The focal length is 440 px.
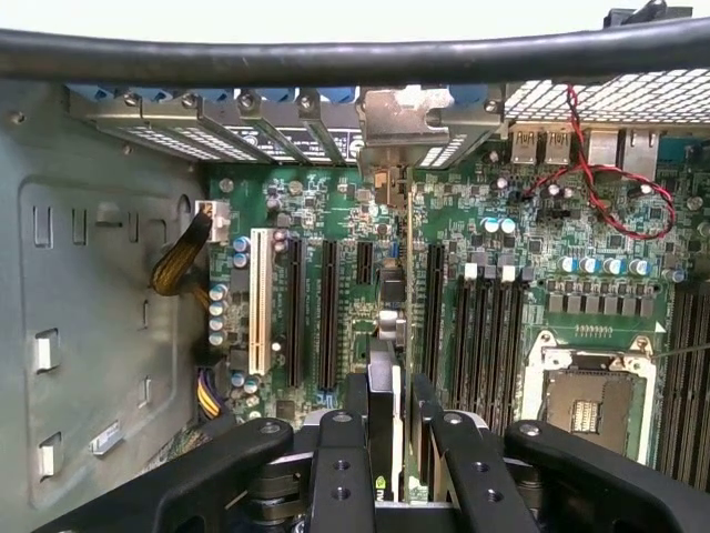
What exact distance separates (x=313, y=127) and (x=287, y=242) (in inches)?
4.11

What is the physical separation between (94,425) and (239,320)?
103 mm

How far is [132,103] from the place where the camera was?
0.15m

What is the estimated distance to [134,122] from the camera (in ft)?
0.51

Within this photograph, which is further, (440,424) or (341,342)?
(341,342)

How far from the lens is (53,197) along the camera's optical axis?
0.485 feet

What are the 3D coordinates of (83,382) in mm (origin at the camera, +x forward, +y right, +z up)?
(169, -106, -43)

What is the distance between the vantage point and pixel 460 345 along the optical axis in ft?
0.85

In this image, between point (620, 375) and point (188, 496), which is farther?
point (620, 375)

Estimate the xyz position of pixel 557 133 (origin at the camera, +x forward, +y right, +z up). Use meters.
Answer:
(0.229, 0.107, 0.073)

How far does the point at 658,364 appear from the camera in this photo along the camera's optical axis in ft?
0.83

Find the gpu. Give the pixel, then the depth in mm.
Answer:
[391, 371], 141 mm

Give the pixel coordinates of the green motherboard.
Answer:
[533,222]

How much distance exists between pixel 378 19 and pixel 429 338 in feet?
0.60

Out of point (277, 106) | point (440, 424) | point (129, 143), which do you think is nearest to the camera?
point (440, 424)

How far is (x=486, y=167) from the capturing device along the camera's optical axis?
25.0 centimetres

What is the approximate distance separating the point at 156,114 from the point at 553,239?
8.37 inches

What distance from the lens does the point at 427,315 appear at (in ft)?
0.83

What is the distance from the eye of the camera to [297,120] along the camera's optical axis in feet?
0.50
